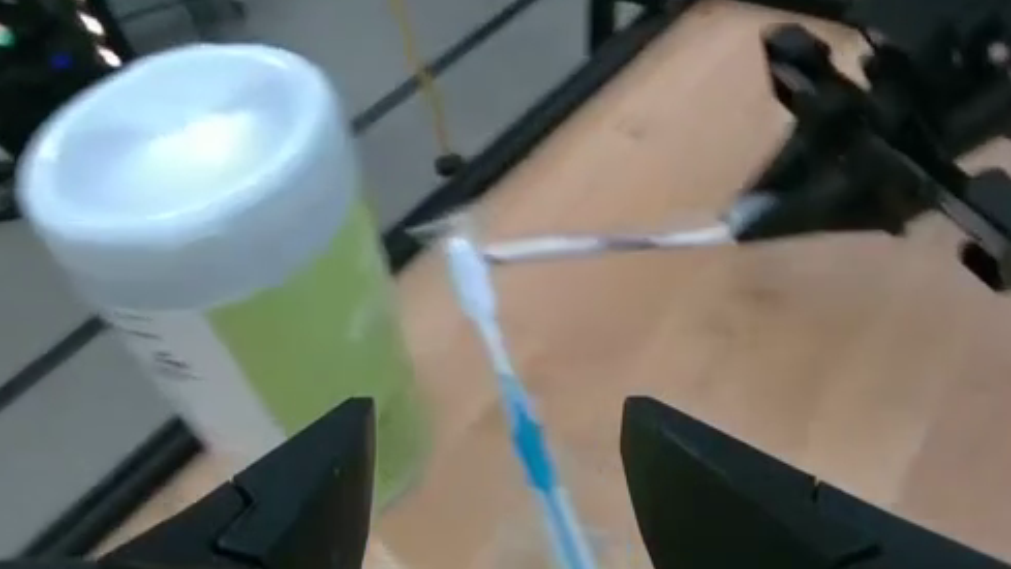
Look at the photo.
open gripper how much for the white cap seen at (191, 172)? (in millimetres)
Answer:
97 millimetres
Find the distance between the white cap seen at (191, 172) and the camera. (in millimetres)
Answer:
198 millimetres
How far away from the viewer does the toothbrush seen at (466, 265) sit? (in millimetres)
Answer:
251 millimetres
